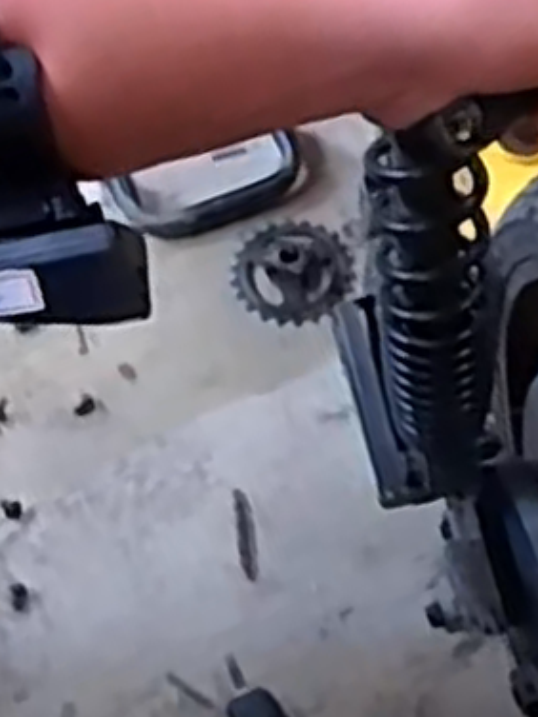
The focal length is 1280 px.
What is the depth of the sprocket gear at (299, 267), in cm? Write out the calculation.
Opposite edges: (231, 273), (353, 273)
Real span: about 9.0 cm
Span in the image = 353 - 231 = 122 px
Distance from the camera = focal length * real span / span in the image = 1280 * 9.0 / 122 = 94.4 cm
